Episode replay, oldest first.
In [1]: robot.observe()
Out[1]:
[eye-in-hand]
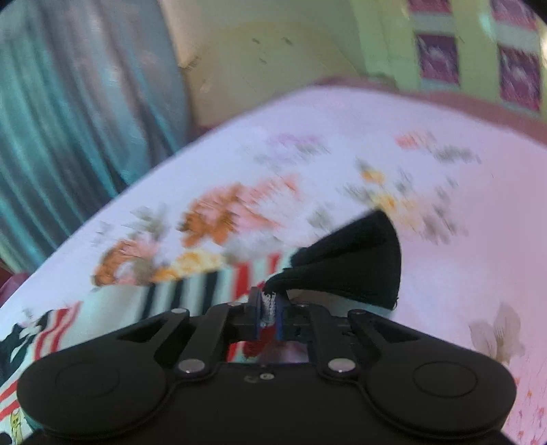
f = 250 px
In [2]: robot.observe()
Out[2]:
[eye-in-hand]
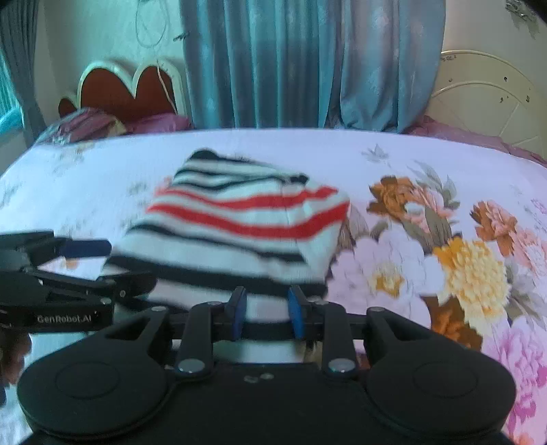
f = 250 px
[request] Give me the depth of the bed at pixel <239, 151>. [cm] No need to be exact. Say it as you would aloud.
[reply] forty-four centimetres
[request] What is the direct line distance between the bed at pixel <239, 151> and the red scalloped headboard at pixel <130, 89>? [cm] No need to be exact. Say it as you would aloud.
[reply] one hundred sixty-four centimetres
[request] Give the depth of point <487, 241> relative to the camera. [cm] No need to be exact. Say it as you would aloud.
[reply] twenty-four centimetres
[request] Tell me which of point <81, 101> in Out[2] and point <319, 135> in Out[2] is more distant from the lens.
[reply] point <81, 101> in Out[2]
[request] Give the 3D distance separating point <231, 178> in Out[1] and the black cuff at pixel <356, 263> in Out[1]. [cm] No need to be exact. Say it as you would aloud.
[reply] twenty-seven centimetres
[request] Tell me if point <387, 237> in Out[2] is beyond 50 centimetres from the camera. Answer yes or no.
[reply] no
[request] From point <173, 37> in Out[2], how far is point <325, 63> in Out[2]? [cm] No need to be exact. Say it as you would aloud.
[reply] ninety-nine centimetres
